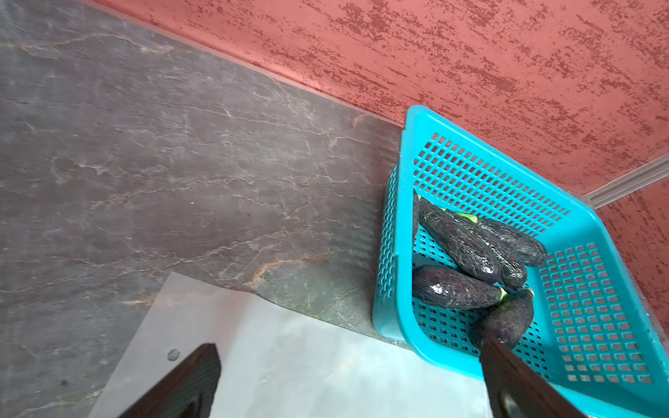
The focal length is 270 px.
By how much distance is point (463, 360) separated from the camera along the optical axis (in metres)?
0.180

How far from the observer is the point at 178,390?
7.8cm

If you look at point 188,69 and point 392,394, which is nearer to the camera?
point 392,394

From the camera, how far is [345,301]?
28.0 centimetres

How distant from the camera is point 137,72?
12.18 inches

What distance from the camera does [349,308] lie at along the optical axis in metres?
0.279

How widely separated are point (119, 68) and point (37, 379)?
27.7 centimetres

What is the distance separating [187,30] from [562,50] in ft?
1.801

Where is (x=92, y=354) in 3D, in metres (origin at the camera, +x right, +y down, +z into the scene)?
(-0.163, 0.092, 0.194)

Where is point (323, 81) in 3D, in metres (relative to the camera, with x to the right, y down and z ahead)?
(-0.017, -0.197, 0.439)

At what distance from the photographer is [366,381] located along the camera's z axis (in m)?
0.252

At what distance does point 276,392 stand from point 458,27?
456mm

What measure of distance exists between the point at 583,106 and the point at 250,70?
1.898ft

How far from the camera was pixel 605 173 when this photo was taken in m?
0.618

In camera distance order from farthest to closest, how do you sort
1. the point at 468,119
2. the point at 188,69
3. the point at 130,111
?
1. the point at 468,119
2. the point at 188,69
3. the point at 130,111

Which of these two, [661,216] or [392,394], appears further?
[661,216]

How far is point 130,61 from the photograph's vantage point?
12.30 inches

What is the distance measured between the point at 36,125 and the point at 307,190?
0.243 m

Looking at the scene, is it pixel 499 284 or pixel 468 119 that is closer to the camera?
pixel 499 284

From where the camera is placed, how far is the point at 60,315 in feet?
0.645

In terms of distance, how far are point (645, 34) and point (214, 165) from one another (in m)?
0.612

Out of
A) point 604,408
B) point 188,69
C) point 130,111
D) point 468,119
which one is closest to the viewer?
point 604,408

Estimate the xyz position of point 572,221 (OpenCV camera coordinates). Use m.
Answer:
(0.360, 0.018, 0.384)
